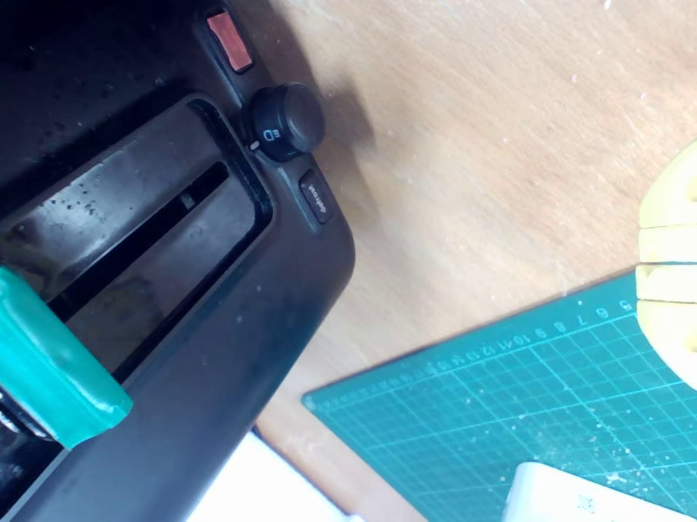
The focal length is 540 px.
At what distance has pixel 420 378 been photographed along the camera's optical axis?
17.30 inches

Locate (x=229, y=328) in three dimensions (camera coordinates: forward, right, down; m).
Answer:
(0.242, -0.054, 0.031)

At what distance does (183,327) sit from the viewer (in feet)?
0.72

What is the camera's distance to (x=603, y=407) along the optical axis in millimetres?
365

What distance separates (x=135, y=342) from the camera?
8.09 inches

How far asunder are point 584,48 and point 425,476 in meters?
0.42

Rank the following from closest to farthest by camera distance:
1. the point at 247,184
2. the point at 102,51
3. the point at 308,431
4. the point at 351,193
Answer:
the point at 102,51 → the point at 247,184 → the point at 351,193 → the point at 308,431

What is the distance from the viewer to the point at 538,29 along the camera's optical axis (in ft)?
0.82

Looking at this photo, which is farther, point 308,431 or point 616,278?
point 308,431

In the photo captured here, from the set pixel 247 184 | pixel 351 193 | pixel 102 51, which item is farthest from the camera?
pixel 351 193

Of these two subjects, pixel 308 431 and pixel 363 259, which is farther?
pixel 308 431

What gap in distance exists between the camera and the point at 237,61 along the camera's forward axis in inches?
10.39

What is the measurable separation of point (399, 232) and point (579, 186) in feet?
0.38

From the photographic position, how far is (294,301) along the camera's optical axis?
280 millimetres

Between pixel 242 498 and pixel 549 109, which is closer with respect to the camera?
pixel 549 109

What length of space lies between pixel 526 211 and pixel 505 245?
2.8 centimetres

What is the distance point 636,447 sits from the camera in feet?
1.22

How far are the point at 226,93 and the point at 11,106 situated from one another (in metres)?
0.10

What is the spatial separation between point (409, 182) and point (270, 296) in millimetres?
122

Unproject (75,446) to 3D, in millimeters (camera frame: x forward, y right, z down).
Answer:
(172, -88, 60)

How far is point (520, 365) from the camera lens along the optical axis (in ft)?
1.24

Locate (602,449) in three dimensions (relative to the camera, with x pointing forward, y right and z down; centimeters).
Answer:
(39.0, 18.3, 13.6)
